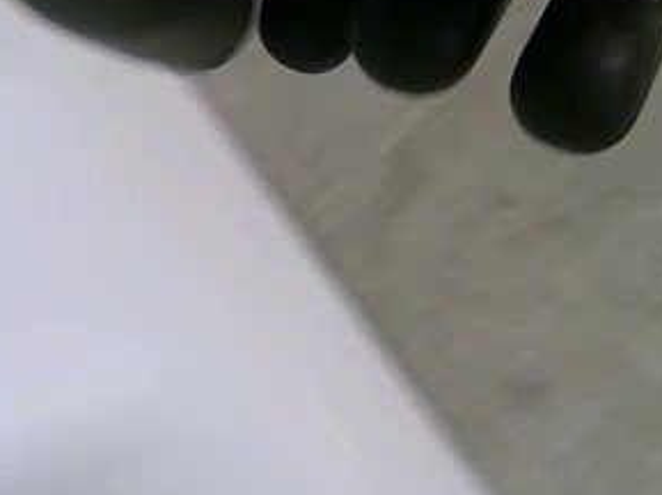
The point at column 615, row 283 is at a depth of 25.1 inches.
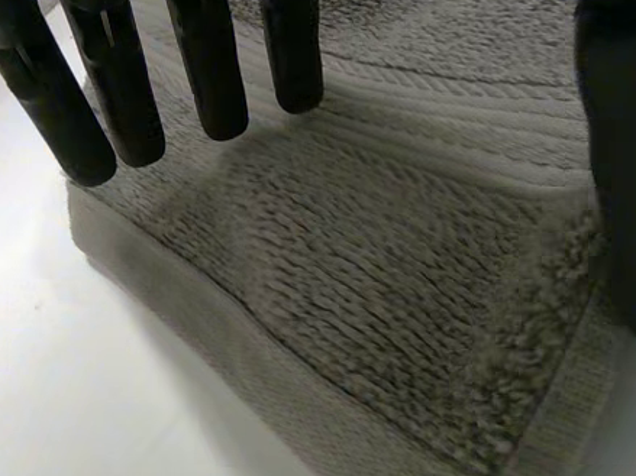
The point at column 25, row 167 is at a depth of 11.6 inches.
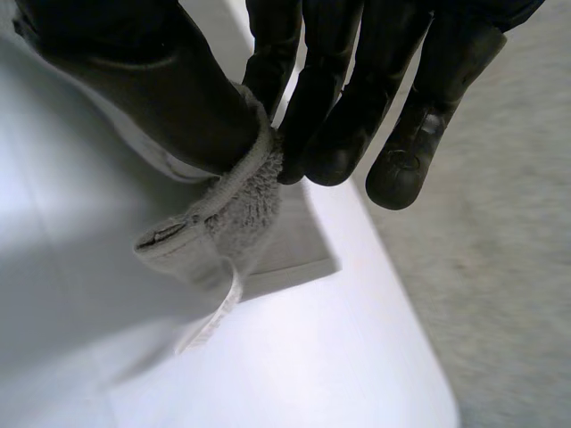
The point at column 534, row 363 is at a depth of 22.1 inches.
